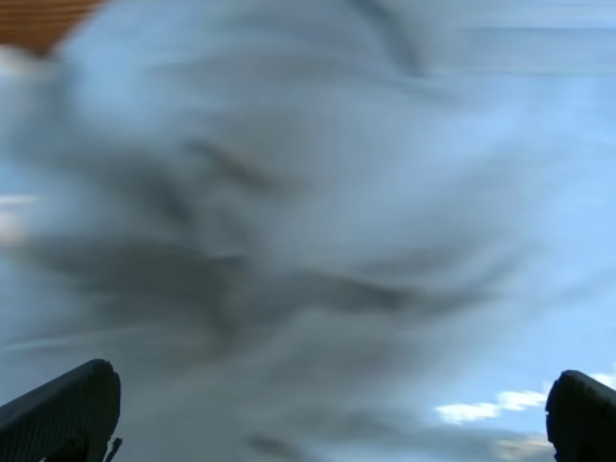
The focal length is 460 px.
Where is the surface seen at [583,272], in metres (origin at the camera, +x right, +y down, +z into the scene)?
(0.110, 0.017, 0.175)

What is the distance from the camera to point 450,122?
0.168 meters

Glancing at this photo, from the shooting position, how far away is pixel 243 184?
181mm

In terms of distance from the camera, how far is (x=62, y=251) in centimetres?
19.3

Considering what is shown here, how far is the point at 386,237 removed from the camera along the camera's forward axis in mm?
179

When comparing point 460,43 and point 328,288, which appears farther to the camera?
point 328,288

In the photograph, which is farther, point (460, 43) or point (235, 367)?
point (235, 367)

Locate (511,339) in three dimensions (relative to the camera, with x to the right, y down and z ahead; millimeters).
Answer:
(84, 45, 183)

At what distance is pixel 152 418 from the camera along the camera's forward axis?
8.06 inches

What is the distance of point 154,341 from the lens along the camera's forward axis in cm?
19.7

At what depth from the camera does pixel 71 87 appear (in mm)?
179

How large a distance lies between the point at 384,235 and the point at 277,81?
0.237 feet

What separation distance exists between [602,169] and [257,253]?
0.454ft

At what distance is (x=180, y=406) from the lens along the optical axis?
7.97 inches

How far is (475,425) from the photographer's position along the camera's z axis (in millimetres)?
192

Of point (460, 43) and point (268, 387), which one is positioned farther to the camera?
point (268, 387)

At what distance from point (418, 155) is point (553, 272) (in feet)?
0.238

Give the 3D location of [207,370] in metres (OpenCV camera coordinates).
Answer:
(-0.043, 0.060, 0.198)

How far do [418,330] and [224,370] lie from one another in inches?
3.32

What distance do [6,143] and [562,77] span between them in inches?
8.51
